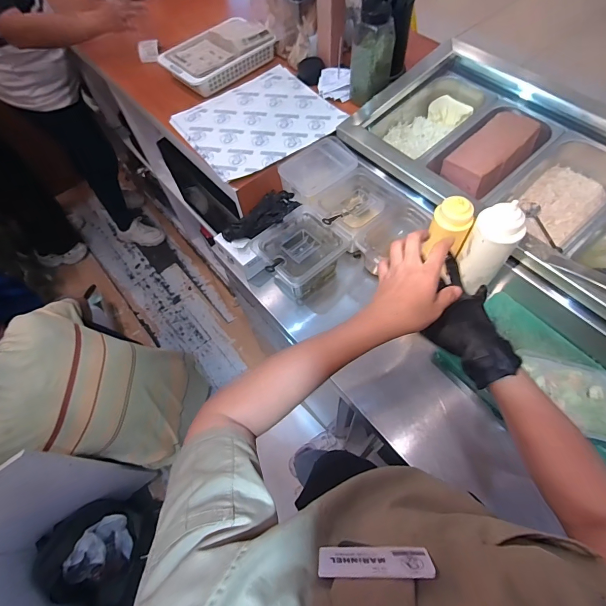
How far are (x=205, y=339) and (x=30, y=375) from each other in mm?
794

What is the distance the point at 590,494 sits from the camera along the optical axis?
35.3 cm

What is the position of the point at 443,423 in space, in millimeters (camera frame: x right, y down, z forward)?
(264, 226, 670)

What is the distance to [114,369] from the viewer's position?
3.361 ft

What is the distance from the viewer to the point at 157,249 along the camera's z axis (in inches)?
75.85

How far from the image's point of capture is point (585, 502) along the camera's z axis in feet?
1.160

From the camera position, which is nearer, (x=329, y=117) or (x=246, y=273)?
(x=246, y=273)

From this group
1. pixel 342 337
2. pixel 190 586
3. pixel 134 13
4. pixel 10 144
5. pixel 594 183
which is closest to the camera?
pixel 190 586

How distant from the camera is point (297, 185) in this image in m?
0.833

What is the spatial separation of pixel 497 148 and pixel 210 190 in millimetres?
719

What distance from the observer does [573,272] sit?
1.995ft

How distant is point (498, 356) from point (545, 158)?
60.4 centimetres

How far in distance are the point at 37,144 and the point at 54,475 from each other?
67.83 inches

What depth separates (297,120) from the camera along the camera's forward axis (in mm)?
916

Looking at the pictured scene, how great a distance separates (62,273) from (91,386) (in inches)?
48.05

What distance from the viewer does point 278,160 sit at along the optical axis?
84.5cm

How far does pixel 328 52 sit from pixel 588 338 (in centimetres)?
91.5

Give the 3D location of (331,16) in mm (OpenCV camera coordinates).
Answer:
(71, -717, 891)

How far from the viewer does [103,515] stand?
3.541ft

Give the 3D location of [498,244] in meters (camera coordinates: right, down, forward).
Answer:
(0.325, -0.097, 0.593)

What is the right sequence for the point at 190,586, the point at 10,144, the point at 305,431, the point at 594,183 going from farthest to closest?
1. the point at 10,144
2. the point at 305,431
3. the point at 594,183
4. the point at 190,586

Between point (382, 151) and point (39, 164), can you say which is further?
point (39, 164)
